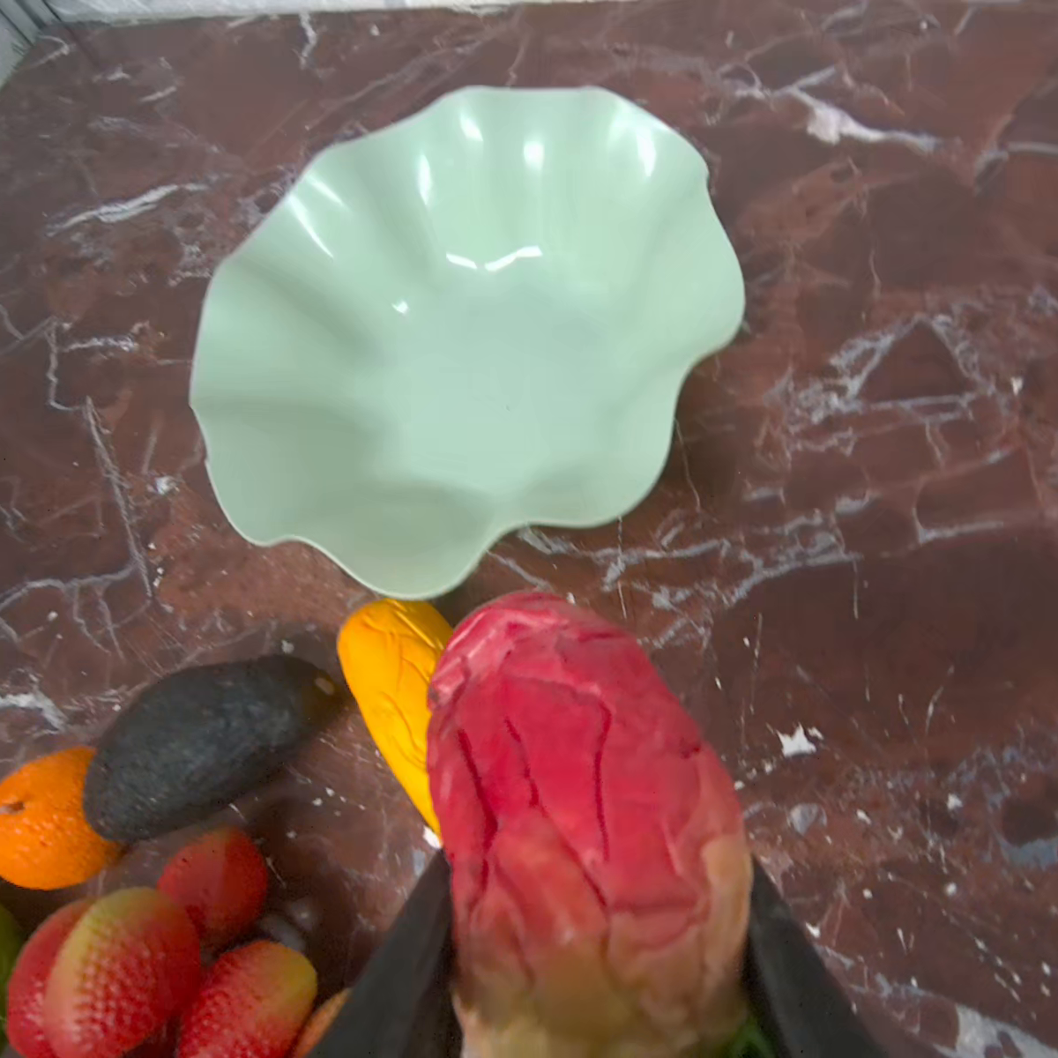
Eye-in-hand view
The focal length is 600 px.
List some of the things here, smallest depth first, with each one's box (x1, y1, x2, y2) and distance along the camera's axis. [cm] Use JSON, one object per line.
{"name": "red strawberry", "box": [41, 889, 201, 1058], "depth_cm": 16.5}
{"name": "red strawberry", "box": [178, 941, 317, 1058], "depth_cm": 18.2}
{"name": "red strawberry", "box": [7, 898, 93, 1058], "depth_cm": 18.4}
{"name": "red strawberry", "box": [157, 827, 268, 950], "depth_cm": 20.9}
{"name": "dark green avocado", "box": [83, 656, 333, 843], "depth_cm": 21.2}
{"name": "yellow fruit", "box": [338, 600, 451, 831], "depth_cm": 21.4}
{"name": "light green bowl", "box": [190, 88, 744, 599], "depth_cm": 30.5}

